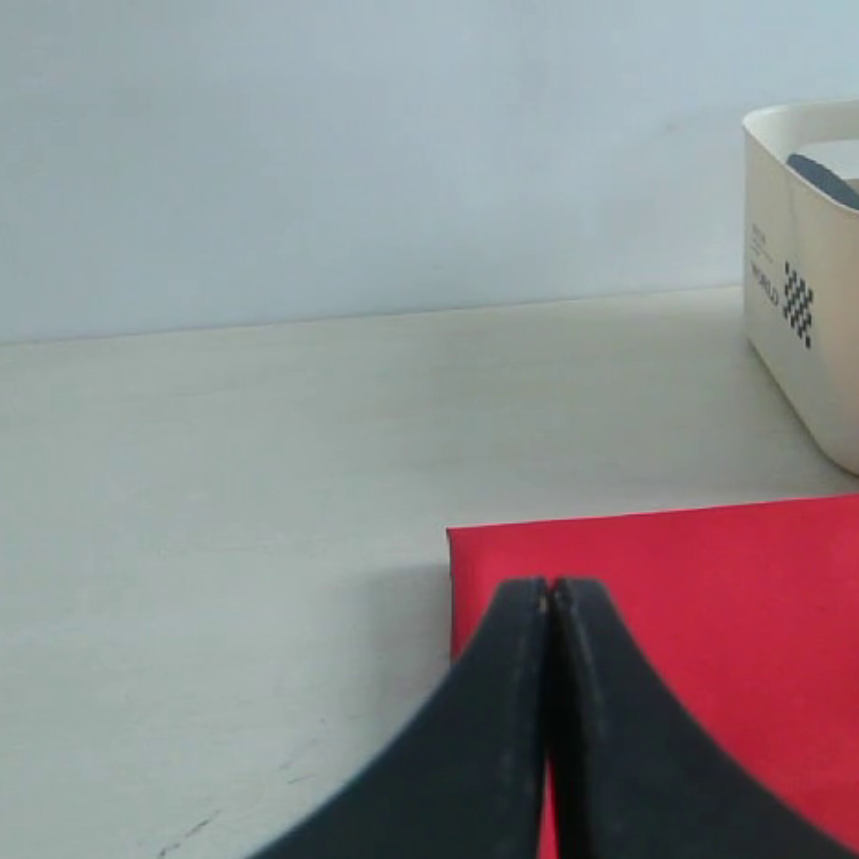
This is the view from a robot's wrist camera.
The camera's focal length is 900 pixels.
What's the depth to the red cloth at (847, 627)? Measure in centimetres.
36.6 cm.
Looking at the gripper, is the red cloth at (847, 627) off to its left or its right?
Right.
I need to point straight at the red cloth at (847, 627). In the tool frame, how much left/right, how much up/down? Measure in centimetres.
11.8 cm right; 14.1 cm down.
